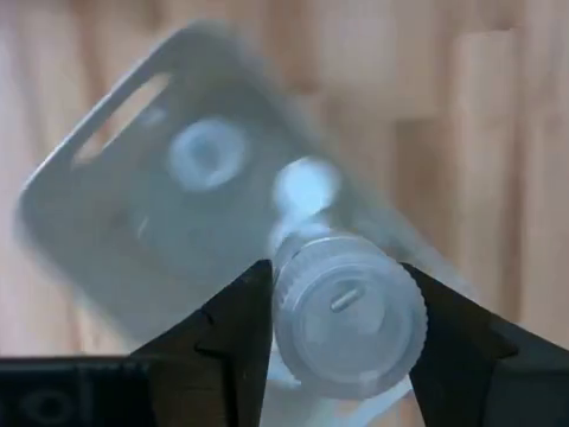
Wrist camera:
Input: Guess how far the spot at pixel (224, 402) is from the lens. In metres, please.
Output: 0.06 m
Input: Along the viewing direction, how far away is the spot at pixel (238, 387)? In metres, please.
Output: 0.07 m
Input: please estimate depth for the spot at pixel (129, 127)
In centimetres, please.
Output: 22 cm
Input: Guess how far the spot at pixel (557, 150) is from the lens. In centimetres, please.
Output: 24 cm
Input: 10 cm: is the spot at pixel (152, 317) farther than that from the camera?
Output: yep
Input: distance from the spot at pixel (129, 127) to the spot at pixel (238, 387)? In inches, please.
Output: 7 in
